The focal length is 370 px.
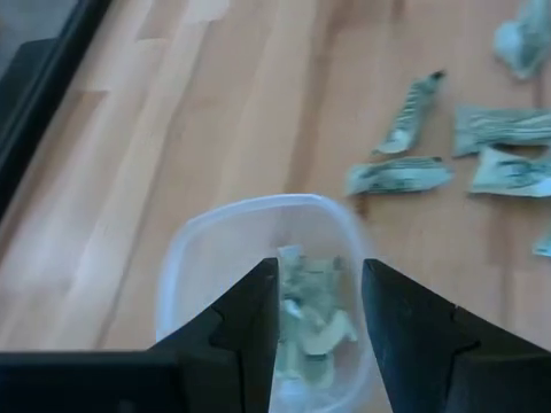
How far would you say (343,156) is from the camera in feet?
0.707

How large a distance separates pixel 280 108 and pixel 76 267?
0.174 m

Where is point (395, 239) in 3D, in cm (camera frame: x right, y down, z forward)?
(6.1, 1.7, 18.7)

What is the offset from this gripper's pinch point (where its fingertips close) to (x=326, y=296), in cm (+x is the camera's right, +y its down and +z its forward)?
(1.1, 2.4, 7.1)

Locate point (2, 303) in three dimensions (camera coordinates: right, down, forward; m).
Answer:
(-0.191, 0.068, 0.265)

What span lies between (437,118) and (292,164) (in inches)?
3.41

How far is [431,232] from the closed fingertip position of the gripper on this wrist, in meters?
0.098

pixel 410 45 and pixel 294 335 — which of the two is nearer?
pixel 294 335

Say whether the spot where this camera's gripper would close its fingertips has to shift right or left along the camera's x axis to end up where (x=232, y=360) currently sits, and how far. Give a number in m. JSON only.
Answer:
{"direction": "left", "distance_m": 0.020}

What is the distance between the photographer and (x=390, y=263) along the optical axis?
0.184m

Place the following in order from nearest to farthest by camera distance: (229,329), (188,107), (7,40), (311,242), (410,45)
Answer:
1. (229,329)
2. (311,242)
3. (410,45)
4. (188,107)
5. (7,40)

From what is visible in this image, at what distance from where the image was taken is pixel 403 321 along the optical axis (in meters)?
0.076

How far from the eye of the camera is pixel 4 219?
297mm

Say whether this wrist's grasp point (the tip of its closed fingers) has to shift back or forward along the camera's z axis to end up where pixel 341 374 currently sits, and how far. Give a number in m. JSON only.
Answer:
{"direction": "forward", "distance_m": 0.062}

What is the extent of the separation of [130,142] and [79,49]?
13.3 centimetres

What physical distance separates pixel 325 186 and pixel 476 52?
11.8 cm

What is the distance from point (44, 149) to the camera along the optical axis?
0.314 metres

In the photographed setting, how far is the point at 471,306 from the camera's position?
16.4 cm

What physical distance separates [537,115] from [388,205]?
0.277 ft

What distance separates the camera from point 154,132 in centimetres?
27.7

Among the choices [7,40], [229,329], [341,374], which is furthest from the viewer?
[7,40]

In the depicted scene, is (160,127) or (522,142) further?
(160,127)

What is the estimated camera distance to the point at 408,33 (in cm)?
23.3

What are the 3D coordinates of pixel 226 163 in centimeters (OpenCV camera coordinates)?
(-3.1, -2.8, 24.3)

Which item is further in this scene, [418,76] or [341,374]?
[418,76]

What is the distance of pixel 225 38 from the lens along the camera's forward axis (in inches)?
11.43

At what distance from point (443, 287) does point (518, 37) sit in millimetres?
141
